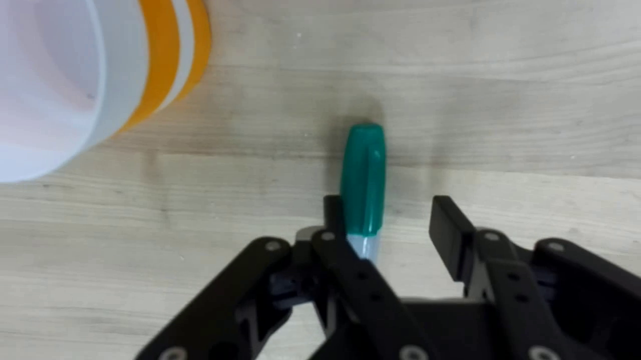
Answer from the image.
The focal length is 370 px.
What's the distance to point x=174, y=335 from the camera position?
A: 8.2 centimetres
B: 35.4 centimetres
C: 17.0 centimetres
A: 8.2 centimetres
What is the distance between the camera and point x=478, y=277?
A: 22.1 centimetres
B: 11.0 centimetres
B: 11.0 centimetres
is point x=228, y=313 behind point x=9, y=201 depth-wise
A: Yes
B: No
B: No
Depth estimate for point x=287, y=16, please.
A: 9.8 centimetres
B: 15.2 centimetres
B: 15.2 centimetres
